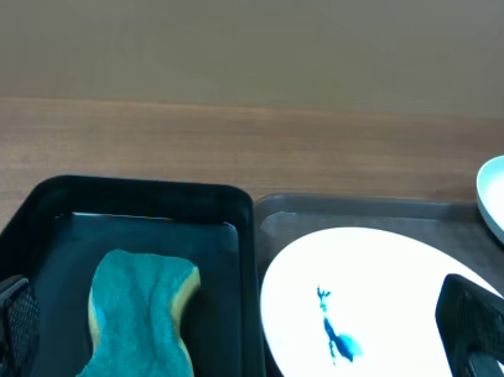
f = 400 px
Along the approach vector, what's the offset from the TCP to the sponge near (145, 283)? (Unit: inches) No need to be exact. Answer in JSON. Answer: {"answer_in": 5}
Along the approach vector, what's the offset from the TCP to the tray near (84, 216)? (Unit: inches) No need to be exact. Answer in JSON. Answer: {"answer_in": 9}
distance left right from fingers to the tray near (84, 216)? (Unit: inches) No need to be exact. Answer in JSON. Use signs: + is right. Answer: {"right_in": -5}
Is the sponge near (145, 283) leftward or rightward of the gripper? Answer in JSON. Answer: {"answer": "left"}
